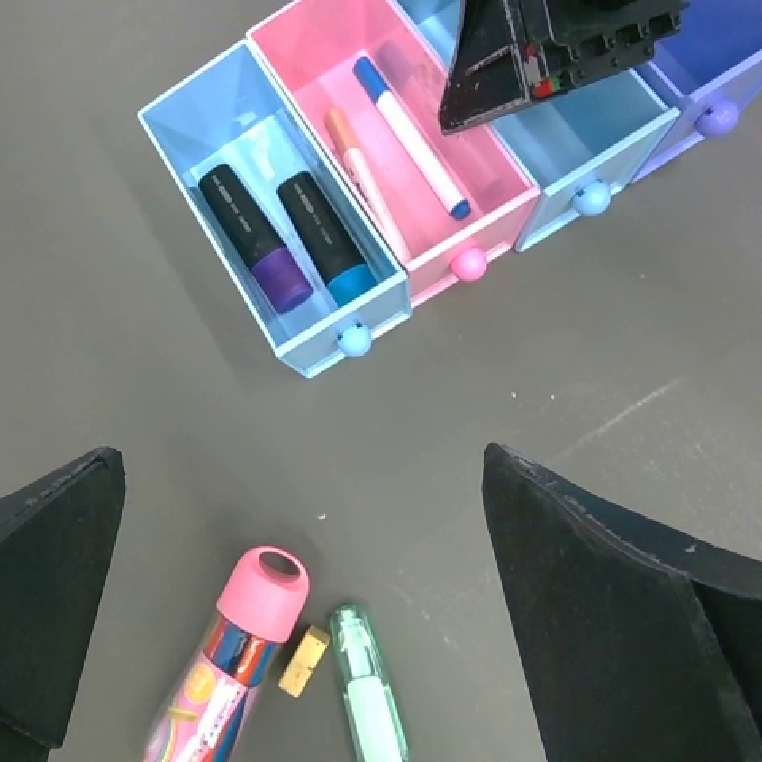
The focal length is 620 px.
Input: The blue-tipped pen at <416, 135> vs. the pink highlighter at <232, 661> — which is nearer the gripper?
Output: the pink highlighter
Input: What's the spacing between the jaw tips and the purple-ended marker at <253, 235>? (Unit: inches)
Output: around 10.1 in
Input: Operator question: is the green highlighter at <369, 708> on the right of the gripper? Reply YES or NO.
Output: YES
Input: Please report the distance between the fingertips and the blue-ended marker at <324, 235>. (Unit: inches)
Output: around 9.5 in
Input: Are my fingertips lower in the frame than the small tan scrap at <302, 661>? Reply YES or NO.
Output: NO
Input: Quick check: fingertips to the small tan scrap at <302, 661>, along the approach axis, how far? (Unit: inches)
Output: around 0.7 in
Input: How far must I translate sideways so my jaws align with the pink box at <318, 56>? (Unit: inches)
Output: right 0.4 in
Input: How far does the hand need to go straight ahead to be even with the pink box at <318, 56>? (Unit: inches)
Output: around 12.7 in
